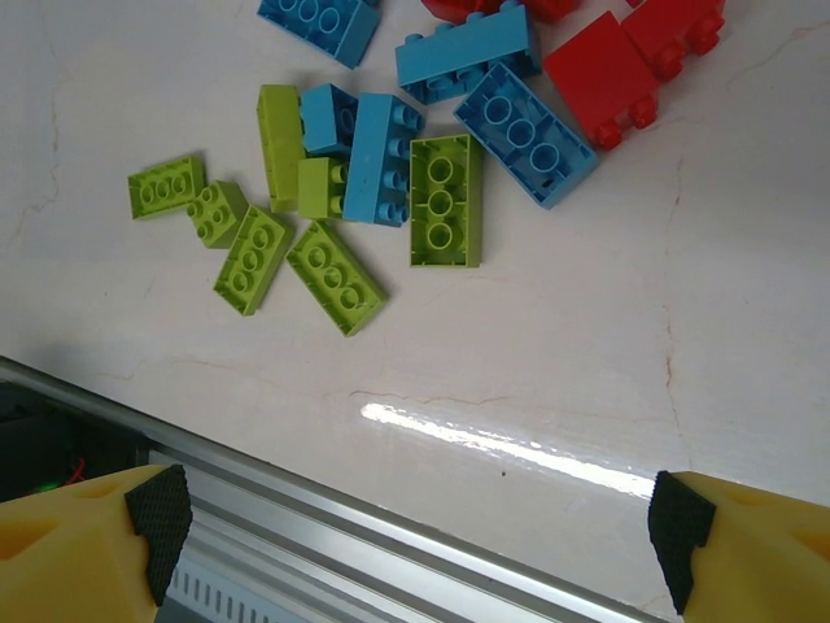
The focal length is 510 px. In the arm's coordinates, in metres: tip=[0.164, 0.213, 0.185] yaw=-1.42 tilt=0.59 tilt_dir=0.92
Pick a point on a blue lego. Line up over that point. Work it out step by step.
Blue lego: pixel (534, 146)
Going straight down, the gripper lands at: (565, 362)
Error right in the picture ~ -0.012 m
Error up in the picture ~ 0.101 m
Picture right, in the arm's axes = (cos(yaw), sin(yaw)) = (cos(-1.42), sin(-1.42)) = (0.150, -0.989)
Picture up, in the arm's axes = (-sin(yaw), cos(yaw)) = (0.989, 0.150)
Move = error right * picture right + error up * picture up = -0.012 * (0.150, -0.989) + 0.101 * (0.989, 0.150) = (0.098, 0.027) m
New position = tip + move = (0.164, 0.213) + (0.098, 0.027) = (0.262, 0.240) m
Length of the move = sqrt(0.098**2 + 0.027**2) = 0.102 m
Lined up to begin with (within 0.02 m)? 0.102 >= 0.02, so no
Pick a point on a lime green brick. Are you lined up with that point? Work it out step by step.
Lime green brick: pixel (162, 188)
Going straight down, the gripper lands at: (565, 362)
Error right in the picture ~ -0.271 m
Error up in the picture ~ 0.104 m
Picture right, in the arm's axes = (cos(yaw), sin(yaw)) = (cos(-1.42), sin(-1.42)) = (0.150, -0.989)
Picture up, in the arm's axes = (-sin(yaw), cos(yaw)) = (0.989, 0.150)
Move = error right * picture right + error up * picture up = -0.271 * (0.150, -0.989) + 0.104 * (0.989, 0.150) = (0.062, 0.284) m
New position = tip + move = (0.164, 0.213) + (0.062, 0.284) = (0.226, 0.497) m
Length of the move = sqrt(0.062**2 + 0.284**2) = 0.291 m
Lined up (within 0.02 m)? 0.291 >= 0.02, so no
